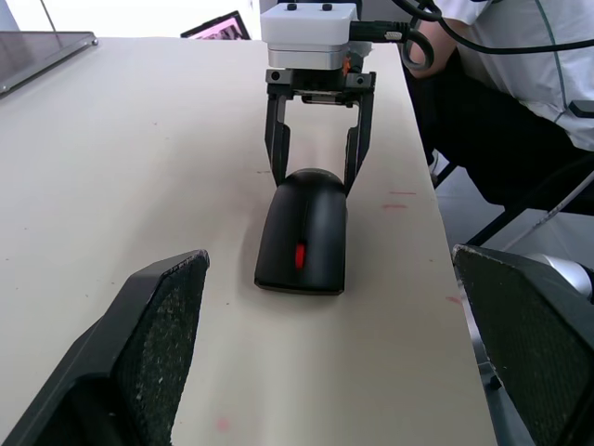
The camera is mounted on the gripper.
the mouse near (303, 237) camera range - 10 inches.
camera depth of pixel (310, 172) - 11 inches.
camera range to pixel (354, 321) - 8 inches.
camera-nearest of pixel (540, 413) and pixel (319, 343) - Pixel (540, 413).
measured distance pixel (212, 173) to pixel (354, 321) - 8 inches.
